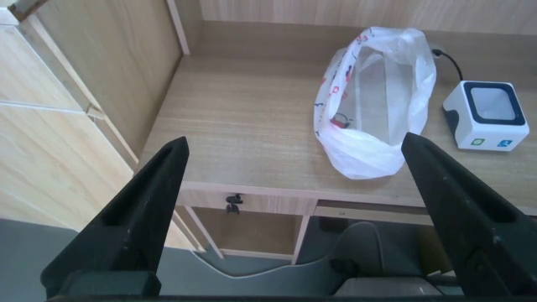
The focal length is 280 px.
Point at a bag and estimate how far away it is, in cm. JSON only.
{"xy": [368, 92], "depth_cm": 57.9}
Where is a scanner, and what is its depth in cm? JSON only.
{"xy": [486, 113], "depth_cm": 47.6}
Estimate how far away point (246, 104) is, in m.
0.57
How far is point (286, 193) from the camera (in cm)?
47.0
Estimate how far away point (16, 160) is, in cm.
58.0
